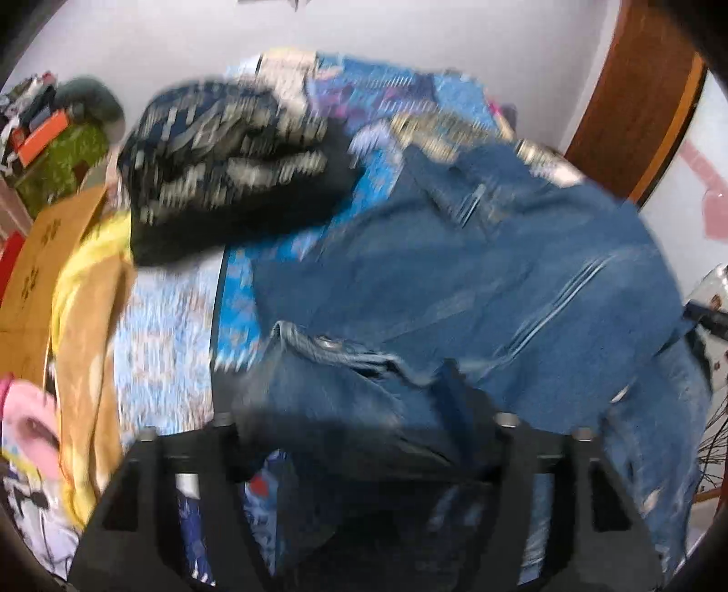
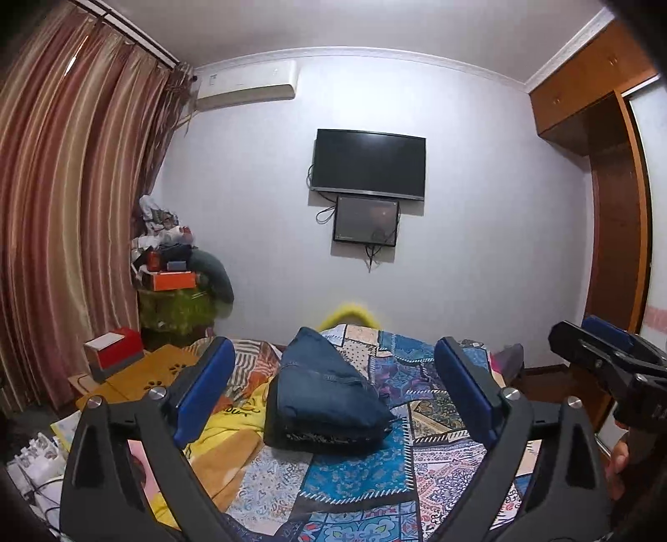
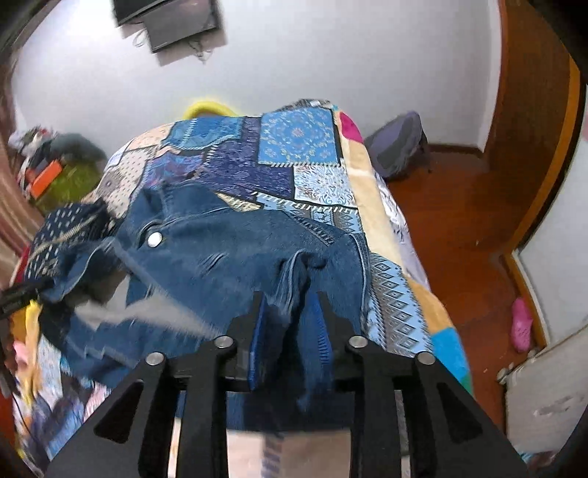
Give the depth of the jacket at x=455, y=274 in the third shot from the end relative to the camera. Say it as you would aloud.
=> Twenty-one centimetres.
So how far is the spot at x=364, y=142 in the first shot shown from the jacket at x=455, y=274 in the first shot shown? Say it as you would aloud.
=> Twenty-four centimetres.
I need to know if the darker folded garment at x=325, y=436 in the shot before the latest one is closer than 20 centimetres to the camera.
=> No.
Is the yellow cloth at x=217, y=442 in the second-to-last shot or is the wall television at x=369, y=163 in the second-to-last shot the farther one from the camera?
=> The wall television.
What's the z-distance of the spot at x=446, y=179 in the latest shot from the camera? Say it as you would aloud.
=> One hundred sixteen centimetres.
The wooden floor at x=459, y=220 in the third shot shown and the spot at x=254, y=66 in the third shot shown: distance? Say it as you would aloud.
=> One hundred thirty-eight centimetres.
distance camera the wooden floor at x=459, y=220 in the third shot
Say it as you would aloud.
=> Ninety-four centimetres.
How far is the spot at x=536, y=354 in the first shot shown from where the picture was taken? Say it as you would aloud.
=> Fifteen centimetres.
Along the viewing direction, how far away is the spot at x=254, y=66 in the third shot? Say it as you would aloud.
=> Ninety-five centimetres.
